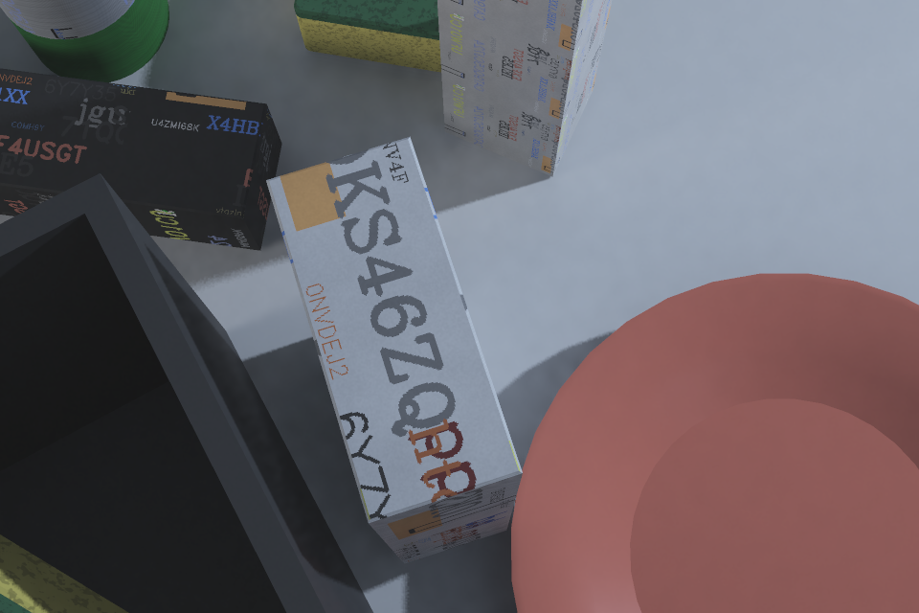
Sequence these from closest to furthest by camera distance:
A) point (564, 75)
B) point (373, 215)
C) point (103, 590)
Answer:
point (373, 215), point (564, 75), point (103, 590)

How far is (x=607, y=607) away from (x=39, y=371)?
21.6 cm

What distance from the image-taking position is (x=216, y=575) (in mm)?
461

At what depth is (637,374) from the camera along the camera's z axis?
466mm

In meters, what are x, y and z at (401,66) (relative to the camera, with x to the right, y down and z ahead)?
(-0.024, -0.100, 0.518)

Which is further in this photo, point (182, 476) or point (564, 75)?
point (182, 476)

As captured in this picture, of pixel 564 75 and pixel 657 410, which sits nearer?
pixel 564 75

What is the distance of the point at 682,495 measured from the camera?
46.6 centimetres

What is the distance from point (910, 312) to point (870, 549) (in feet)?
0.29

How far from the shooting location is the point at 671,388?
1.543 ft

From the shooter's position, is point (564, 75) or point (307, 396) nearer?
point (564, 75)

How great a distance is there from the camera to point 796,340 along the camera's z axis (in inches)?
18.59

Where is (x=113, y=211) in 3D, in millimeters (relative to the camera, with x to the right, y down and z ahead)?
(-90, -25, 322)

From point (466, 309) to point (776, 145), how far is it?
236 millimetres

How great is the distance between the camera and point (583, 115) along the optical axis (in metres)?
0.51

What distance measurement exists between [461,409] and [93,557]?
215mm

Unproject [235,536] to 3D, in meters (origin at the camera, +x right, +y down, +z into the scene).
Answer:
(-0.084, 0.086, 0.465)

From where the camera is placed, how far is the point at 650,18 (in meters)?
0.52

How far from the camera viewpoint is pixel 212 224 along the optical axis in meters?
0.47

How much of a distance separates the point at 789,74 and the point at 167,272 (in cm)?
28.3

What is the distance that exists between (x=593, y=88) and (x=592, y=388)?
130mm

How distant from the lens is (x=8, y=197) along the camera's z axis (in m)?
0.48

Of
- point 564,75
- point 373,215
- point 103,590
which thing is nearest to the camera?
point 373,215
